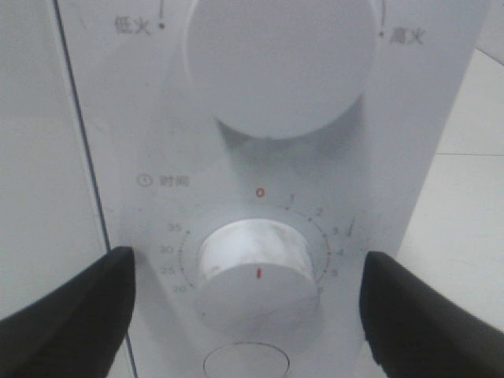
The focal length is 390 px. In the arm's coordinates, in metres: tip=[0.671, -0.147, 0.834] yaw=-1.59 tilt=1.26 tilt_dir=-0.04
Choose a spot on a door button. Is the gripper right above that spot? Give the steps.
Door button: at (246, 365)
Spot straight below the gripper: (252, 276)
Error right in the picture ≈ 0.002 m
Error up in the picture ≈ 0.002 m
Picture right, in the arm's axes = (cos(yaw), sin(yaw)) = (cos(-1.59), sin(-1.59)) = (-0.019, -1.000)
Picture up, in the arm's axes = (-sin(yaw), cos(yaw)) = (1.000, -0.019)
Move = error right × picture right + error up × picture up = 0.002 × (-0.019, -1.000) + 0.002 × (1.000, -0.019) = (0.002, -0.002) m
New position = tip + move = (0.671, -0.147) + (0.002, -0.002) = (0.673, -0.149) m
Distance to move = √(0.002² + (-0.002)²) = 0.003 m
Lined up (within 0.02 m)? 0.003 < 0.02, so yes
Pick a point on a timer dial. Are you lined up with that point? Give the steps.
Timer dial: at (252, 272)
Spot straight below the gripper: (252, 276)
Error right in the picture ≈ -0.001 m
Error up in the picture ≈ -0.007 m
Picture right, in the arm's axes = (cos(yaw), sin(yaw)) = (cos(-1.59), sin(-1.59)) = (-0.019, -1.000)
Picture up, in the arm's axes = (-sin(yaw), cos(yaw)) = (1.000, -0.019)
Move = error right × picture right + error up × picture up = -0.001 × (-0.019, -1.000) + (-0.007) × (1.000, -0.019) = (-0.007, 0.001) m
New position = tip + move = (0.671, -0.147) + (-0.007, 0.001) = (0.664, -0.146) m
Distance to move = √((-0.007)² + 0.001²) = 0.007 m
Lined up (within 0.02 m)? 0.007 < 0.02, so yes
